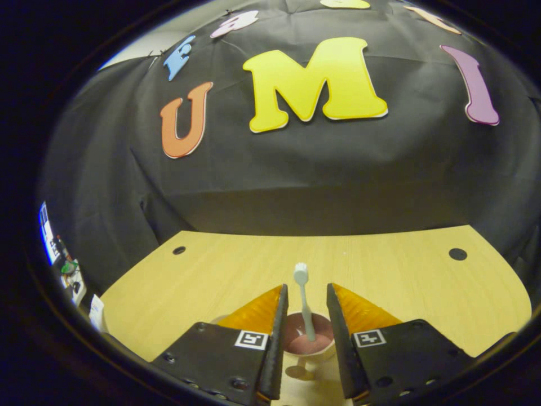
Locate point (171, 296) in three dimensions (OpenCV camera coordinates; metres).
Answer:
(-0.263, 0.250, 0.339)

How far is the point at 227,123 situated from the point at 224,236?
0.423 m

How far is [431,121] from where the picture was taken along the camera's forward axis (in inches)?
9.51

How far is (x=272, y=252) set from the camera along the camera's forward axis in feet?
1.542

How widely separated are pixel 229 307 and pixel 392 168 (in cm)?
49.2

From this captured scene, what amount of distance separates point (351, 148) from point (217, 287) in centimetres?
47.4

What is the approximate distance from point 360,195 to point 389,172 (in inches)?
3.91

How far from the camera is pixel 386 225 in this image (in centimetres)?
40.9

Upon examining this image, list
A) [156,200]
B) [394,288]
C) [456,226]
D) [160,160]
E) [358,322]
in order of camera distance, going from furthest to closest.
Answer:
1. [156,200]
2. [160,160]
3. [456,226]
4. [394,288]
5. [358,322]

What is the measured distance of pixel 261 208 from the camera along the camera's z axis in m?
0.532

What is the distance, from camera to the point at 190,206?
0.656m

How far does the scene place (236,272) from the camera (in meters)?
0.414

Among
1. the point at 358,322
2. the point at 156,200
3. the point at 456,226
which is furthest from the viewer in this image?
the point at 156,200

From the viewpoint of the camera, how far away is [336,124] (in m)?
0.357

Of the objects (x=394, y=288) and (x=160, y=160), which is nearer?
(x=394, y=288)

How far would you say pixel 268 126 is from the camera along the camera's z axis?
42.9cm

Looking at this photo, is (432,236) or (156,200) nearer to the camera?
(432,236)

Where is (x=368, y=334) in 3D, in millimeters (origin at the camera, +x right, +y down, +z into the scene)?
(42, 73, 55)

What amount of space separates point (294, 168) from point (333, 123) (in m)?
0.161

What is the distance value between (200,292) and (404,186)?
562 mm

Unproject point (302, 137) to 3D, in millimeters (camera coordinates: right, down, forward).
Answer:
(72, -179, 403)

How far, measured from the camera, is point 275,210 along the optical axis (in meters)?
0.517

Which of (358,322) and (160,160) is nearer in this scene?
(358,322)
